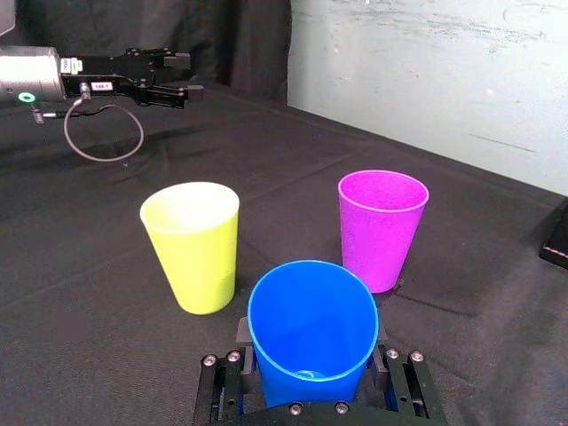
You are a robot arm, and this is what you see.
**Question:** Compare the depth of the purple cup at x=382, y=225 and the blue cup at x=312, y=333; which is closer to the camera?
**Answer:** blue cup

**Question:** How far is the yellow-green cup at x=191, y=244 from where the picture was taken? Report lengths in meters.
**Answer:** 0.209

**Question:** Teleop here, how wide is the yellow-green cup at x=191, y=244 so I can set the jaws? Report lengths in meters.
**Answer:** 0.054

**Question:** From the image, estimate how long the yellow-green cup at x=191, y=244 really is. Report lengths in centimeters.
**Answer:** 9.4

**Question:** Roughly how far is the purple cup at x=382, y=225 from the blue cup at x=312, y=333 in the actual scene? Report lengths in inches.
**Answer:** 3.4

